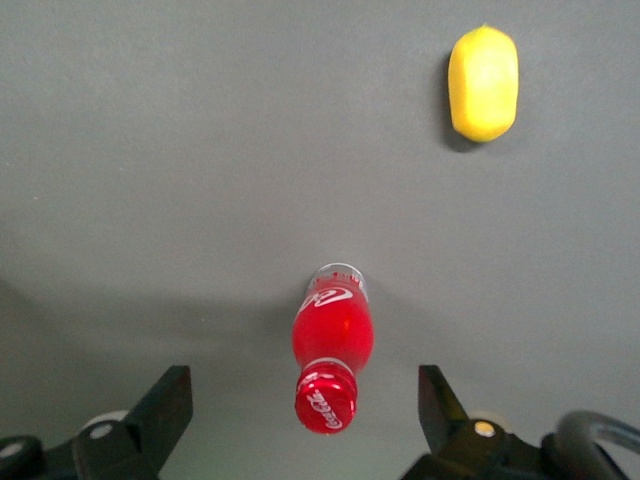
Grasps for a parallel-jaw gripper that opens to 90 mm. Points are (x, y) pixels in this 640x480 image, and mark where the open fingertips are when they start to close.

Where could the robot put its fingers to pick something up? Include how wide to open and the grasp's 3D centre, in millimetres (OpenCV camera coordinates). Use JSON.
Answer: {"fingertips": [[279, 356], [377, 362]], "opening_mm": 49, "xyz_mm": [2, 60, 194]}

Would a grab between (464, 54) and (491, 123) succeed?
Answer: No

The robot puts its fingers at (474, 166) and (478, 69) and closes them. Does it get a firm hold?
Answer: No

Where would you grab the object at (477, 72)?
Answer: [[457, 34], [497, 142]]

